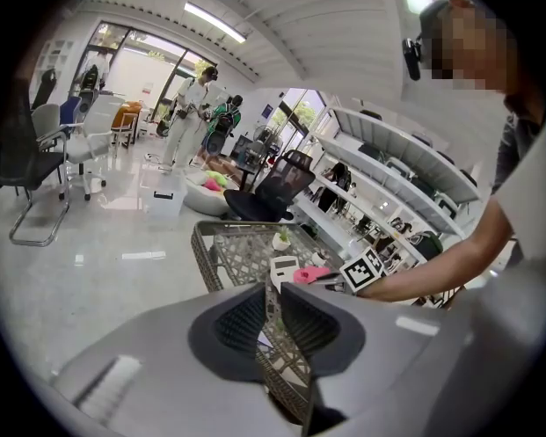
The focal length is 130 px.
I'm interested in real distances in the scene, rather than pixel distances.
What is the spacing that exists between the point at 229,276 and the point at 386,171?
143.7 cm

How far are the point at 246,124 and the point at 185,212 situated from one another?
12.573ft

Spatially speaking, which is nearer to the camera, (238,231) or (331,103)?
(238,231)

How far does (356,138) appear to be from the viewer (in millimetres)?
1590

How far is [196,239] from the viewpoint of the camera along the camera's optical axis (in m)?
0.351

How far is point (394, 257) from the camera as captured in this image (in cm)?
339.1

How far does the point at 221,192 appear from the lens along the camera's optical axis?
1682mm

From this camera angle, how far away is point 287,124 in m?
5.076

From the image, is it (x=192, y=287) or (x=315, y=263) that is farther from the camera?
(x=192, y=287)

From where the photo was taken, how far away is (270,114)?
4050 millimetres

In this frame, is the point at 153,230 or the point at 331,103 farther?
the point at 331,103

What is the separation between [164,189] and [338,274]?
137.1 cm

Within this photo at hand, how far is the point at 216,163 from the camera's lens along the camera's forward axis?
10.185ft

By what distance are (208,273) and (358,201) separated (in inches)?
52.40

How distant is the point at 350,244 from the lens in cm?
134.8

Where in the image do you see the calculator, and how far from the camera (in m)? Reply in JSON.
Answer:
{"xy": [282, 268], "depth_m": 0.381}

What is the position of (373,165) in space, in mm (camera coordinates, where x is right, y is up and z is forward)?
(972, 516, 1059)

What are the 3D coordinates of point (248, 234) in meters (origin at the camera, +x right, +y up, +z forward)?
(-0.095, -0.061, 0.504)
